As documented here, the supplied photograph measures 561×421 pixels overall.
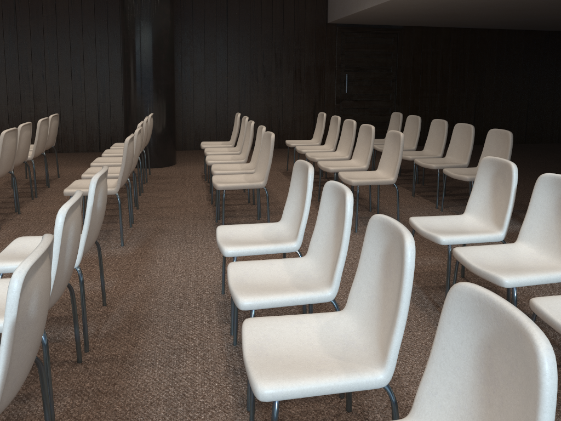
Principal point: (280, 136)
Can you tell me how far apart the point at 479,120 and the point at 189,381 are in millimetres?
9453

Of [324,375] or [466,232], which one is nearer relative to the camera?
[324,375]

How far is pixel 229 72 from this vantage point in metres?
9.12

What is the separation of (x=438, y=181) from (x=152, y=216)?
3034 millimetres

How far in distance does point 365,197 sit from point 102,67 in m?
5.52

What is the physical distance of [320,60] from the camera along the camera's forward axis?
9.44 metres

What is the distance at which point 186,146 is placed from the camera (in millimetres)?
9122

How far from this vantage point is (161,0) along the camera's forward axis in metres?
7.12

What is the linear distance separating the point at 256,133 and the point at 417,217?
6.34 m

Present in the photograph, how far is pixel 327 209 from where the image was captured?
2397mm

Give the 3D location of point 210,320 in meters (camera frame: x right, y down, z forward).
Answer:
(-0.41, 1.06, 2.77)

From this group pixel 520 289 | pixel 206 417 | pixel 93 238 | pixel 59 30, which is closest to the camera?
pixel 206 417

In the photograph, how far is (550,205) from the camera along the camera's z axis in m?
2.61

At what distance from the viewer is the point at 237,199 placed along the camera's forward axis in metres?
5.53

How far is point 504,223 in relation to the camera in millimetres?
2901

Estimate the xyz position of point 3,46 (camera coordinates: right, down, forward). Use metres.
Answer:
(-4.78, -1.55, 8.29)

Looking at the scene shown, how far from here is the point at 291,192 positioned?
3030mm

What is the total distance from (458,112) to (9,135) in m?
8.52

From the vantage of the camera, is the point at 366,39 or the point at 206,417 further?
the point at 366,39

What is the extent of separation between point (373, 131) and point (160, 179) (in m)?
3.07

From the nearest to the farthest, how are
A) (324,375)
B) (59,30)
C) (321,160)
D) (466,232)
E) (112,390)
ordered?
(324,375) → (112,390) → (466,232) → (321,160) → (59,30)

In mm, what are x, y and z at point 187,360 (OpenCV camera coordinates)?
(-460, 1110, 2380)

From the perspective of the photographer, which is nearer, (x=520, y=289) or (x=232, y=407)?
(x=232, y=407)
